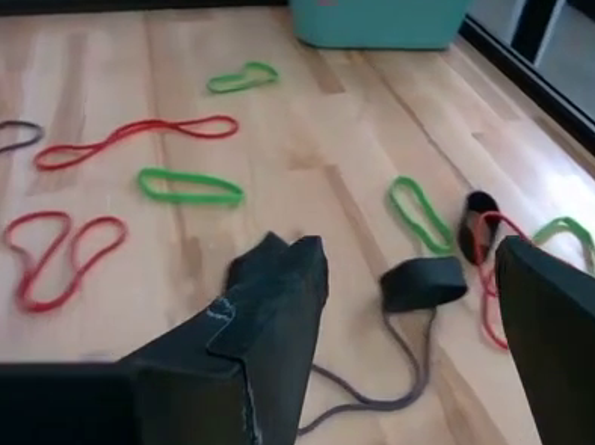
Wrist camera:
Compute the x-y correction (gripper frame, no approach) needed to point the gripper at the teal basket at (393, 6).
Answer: 1.0 cm to the right and 4.5 cm up
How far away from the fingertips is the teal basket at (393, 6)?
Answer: ~42.6 cm
